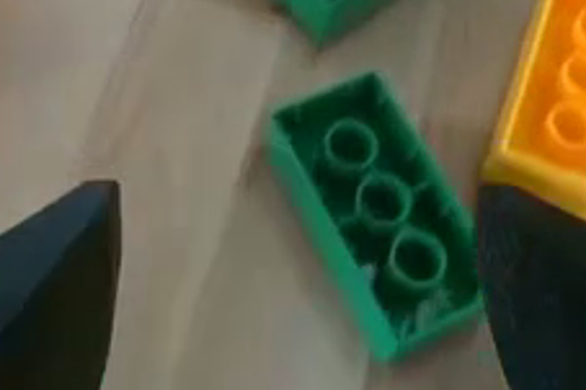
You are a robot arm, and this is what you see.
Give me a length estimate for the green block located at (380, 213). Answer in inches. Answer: 2.5 inches.
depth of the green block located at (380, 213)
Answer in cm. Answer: 20.5 centimeters.
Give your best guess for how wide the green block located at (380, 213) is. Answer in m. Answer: 0.035 meters.
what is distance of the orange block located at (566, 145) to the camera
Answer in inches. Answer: 8.2 inches.
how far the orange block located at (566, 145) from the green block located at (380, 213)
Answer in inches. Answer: 1.9 inches.
